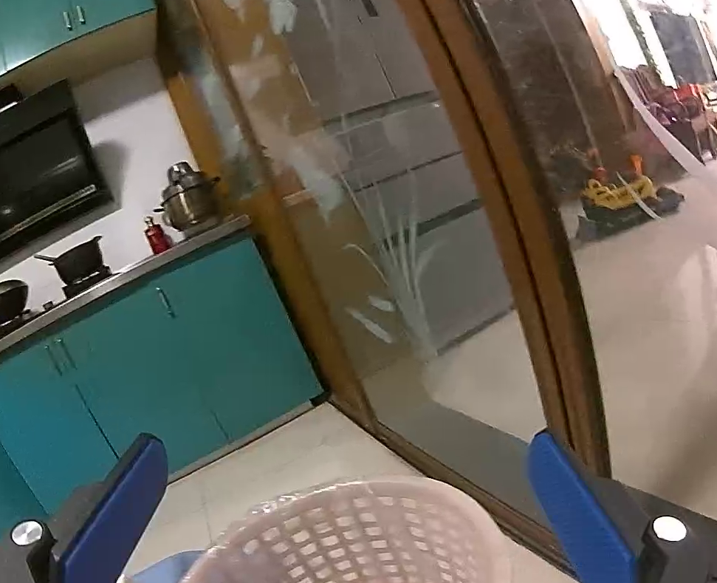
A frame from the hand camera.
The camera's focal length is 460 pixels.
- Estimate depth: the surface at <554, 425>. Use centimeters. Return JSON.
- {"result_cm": 53.5}
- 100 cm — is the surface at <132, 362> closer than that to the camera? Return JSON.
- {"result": false}
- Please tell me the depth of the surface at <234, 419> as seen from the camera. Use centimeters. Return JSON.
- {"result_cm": 162.0}
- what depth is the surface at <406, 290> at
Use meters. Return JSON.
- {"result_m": 0.791}
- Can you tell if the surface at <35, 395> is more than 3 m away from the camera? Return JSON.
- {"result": false}
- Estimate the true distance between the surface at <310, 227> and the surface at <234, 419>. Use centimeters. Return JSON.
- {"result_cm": 88.8}
